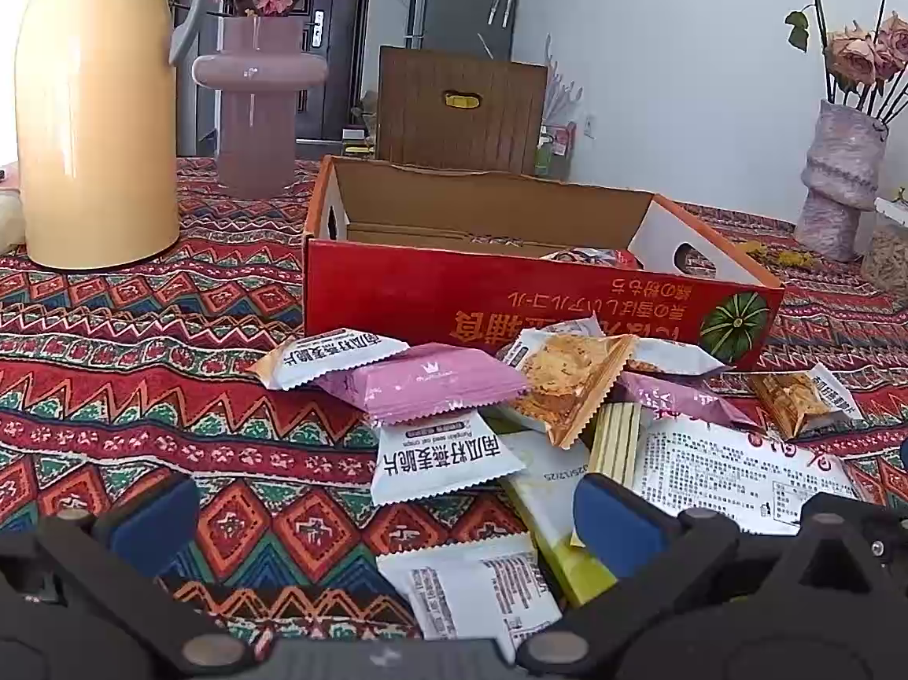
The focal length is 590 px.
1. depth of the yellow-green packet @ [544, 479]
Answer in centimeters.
23.4
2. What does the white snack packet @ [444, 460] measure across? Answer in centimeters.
3.2
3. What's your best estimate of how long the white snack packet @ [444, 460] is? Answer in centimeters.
5.4
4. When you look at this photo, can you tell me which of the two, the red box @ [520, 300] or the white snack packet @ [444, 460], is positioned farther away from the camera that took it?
red box
